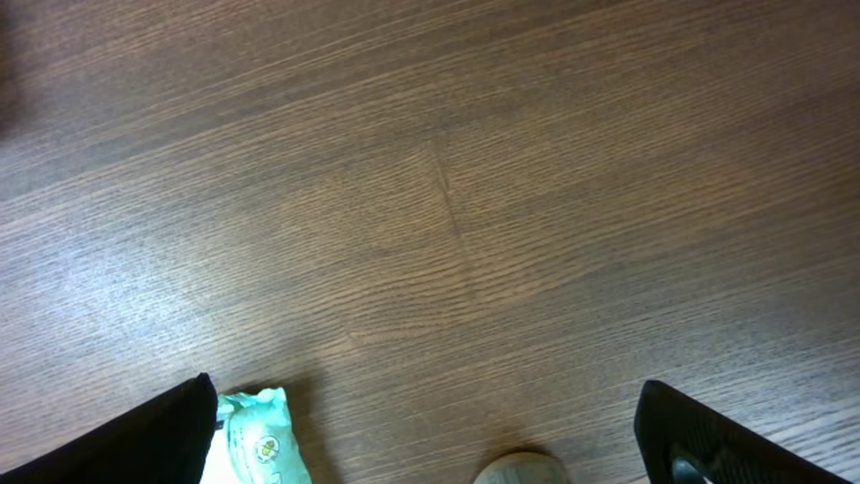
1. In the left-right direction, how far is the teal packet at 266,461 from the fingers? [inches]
Left: 3.1 inches
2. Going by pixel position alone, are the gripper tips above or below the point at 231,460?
Above
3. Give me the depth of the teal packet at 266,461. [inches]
Approximately 8.5 inches
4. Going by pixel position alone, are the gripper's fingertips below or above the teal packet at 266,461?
Above
